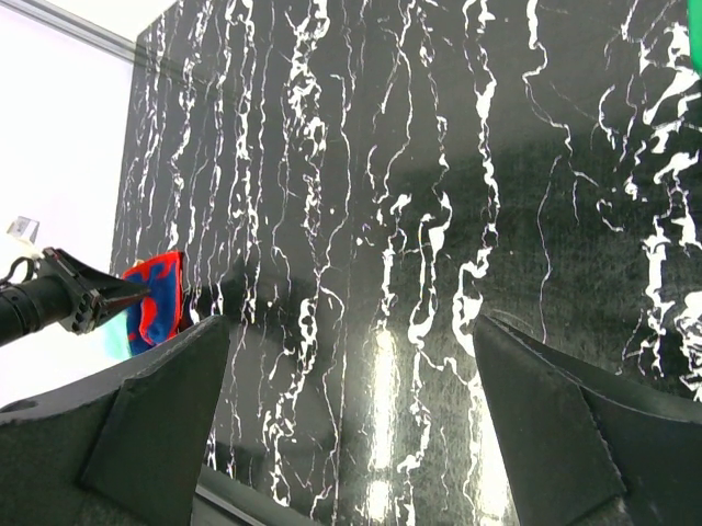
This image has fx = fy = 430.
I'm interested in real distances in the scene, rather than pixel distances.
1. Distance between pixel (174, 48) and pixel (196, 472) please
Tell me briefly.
roughly 76.5 cm
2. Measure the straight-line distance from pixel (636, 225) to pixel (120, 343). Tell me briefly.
67.8 cm or so.
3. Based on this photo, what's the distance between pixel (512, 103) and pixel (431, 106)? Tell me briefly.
7.0 cm
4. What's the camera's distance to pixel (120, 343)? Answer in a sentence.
That's 65.3 cm.
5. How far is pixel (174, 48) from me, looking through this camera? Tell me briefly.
70.5 cm.
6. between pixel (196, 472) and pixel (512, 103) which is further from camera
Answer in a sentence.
Pixel (512, 103) is deeper.
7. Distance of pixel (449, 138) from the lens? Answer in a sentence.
Pixel (449, 138) sits about 34.1 cm away.
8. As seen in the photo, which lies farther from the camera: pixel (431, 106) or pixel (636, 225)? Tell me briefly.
Pixel (431, 106).
